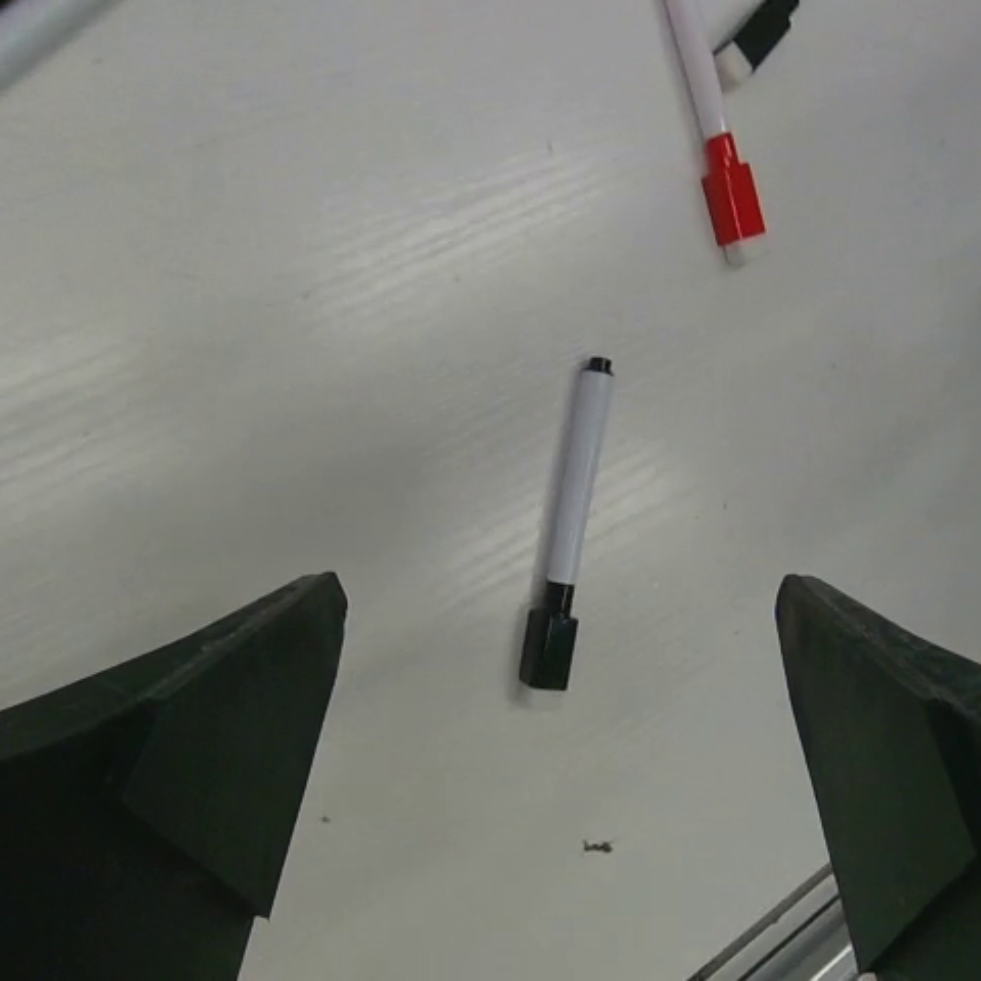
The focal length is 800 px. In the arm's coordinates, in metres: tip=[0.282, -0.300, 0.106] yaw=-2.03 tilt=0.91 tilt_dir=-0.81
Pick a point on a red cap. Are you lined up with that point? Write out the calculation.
Red cap: pixel (728, 184)
Where the gripper would land if lowered vertically: (435, 541)
Error right in the image: about 0.094 m
Error up in the image: about 0.112 m
Image right, in the arm's axes = (cos(yaw), sin(yaw)) = (cos(-2.03), sin(-2.03)) = (-0.443, -0.896)
Image up, in the arm's axes = (-sin(yaw), cos(yaw)) = (0.896, -0.443)
Move = error right * image right + error up * image up = 0.094 * (-0.443, -0.896) + 0.112 * (0.896, -0.443) = (0.059, -0.134) m
Goal = tip + move = (0.282, -0.300) + (0.059, -0.134) = (0.341, -0.434) m
Length of the move = sqrt(0.059^2 + (-0.134)^2) = 0.146 m
Lined up (within 0.02 m)? 0.146 >= 0.02, so no
